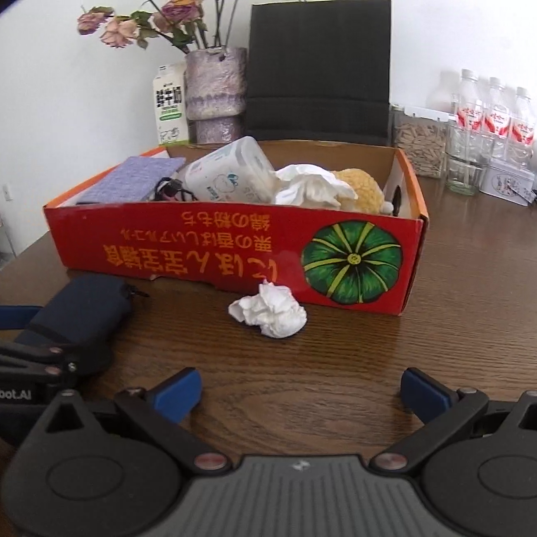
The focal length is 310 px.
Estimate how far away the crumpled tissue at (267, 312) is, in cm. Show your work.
Physical size ≈ 3.1 cm
Edge pixels: (254, 295), (286, 337)
Size in pixels = sqrt((286 - 254)^2 + (337 - 295)^2) = 53 px
Distance from the camera = focal length * physical size / size in pixels = 310 * 3.1 / 53 = 18.1 cm
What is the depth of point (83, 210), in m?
0.194
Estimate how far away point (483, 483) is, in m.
0.043
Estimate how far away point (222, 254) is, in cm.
19.5
